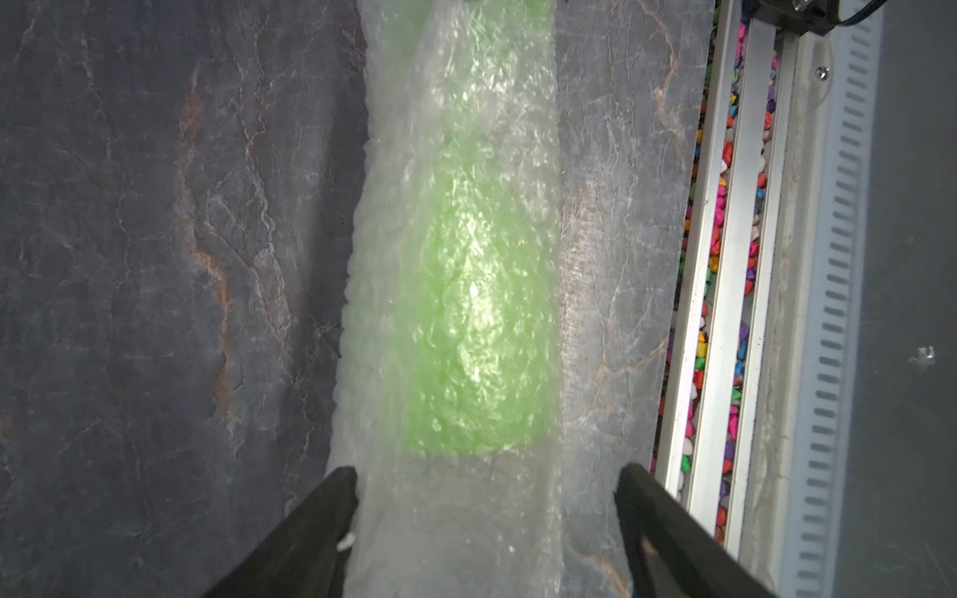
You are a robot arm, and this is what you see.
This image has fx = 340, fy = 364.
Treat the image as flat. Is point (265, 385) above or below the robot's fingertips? Above
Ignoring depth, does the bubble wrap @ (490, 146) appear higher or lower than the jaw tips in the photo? Higher
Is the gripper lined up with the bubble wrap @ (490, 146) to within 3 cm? No
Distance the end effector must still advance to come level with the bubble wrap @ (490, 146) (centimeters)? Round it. Approx. 6 cm
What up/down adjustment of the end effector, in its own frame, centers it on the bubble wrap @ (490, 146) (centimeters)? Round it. Up: 8 cm
